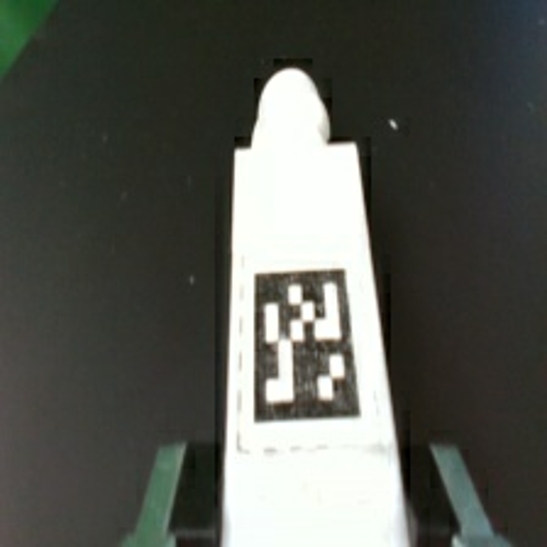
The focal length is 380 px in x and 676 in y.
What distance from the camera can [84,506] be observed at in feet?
0.336

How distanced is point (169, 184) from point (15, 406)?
0.063 m

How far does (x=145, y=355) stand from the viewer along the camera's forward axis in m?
0.118

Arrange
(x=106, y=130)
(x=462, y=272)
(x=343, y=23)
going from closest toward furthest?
1. (x=462, y=272)
2. (x=106, y=130)
3. (x=343, y=23)

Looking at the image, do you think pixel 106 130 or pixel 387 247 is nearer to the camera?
pixel 387 247

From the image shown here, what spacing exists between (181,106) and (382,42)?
88 millimetres

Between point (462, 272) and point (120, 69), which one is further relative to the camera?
point (120, 69)

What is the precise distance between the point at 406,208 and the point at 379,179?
0.038 feet

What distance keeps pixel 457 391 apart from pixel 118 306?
104 mm

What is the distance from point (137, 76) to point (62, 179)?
0.041 metres

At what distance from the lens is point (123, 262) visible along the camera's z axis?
13.1cm

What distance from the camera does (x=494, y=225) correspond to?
0.131 metres

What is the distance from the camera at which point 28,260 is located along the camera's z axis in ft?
0.439

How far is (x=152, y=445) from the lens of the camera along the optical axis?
0.108 metres

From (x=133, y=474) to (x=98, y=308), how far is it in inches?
1.44

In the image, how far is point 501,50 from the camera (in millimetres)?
165

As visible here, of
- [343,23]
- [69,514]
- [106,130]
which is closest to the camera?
[69,514]

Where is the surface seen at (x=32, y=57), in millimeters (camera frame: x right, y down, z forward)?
(-112, -55, 177)

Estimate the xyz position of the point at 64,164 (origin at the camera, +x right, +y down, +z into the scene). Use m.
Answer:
(-0.082, -0.023, 0.150)

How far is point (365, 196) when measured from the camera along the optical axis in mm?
137

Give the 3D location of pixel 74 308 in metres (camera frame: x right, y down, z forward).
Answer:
(-0.066, 0.007, 0.125)

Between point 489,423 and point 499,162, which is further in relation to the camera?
point 499,162

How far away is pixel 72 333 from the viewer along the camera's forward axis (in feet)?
0.401
